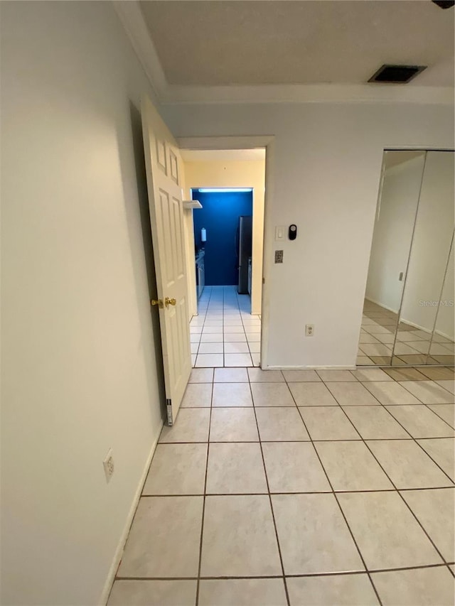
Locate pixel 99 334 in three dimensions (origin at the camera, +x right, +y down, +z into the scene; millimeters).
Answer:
(-524, 128, 954)

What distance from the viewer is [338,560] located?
105cm

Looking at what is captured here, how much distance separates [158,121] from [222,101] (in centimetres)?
76

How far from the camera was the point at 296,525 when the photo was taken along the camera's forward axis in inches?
46.3

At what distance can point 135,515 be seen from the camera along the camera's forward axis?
123cm

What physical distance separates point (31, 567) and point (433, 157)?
11.4 feet

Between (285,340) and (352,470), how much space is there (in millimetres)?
1200

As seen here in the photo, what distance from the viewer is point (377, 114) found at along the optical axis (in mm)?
1951

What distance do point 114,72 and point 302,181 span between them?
153 cm

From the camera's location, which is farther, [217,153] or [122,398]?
[217,153]

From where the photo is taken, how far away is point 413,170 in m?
2.17

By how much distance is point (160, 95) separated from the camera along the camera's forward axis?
186 centimetres

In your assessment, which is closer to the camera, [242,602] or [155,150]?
[242,602]

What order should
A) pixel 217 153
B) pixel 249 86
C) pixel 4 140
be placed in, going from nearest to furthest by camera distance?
pixel 4 140 → pixel 249 86 → pixel 217 153

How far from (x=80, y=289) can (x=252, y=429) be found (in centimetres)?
153

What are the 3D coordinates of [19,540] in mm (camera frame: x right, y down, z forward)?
(-515, 588, 579)

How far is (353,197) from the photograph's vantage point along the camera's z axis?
2104mm

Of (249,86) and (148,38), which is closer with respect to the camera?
(148,38)

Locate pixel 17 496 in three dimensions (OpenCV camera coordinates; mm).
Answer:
(-516, 475, 574)

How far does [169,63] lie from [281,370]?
8.83ft

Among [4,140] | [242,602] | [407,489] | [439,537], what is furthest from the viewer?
[407,489]

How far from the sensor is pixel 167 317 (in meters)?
1.63

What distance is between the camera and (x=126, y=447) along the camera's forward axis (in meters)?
1.20
